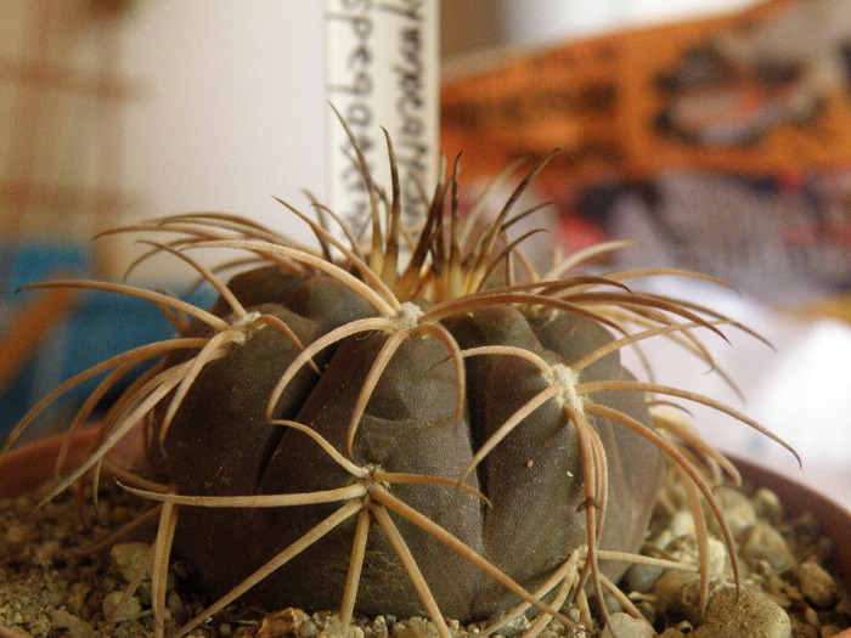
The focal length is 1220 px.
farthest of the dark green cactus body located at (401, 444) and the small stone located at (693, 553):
The small stone.
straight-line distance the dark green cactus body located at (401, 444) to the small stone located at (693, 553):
2 inches.
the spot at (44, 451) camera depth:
7 inches.
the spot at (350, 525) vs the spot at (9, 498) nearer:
The spot at (350, 525).
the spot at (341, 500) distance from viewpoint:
5 inches.
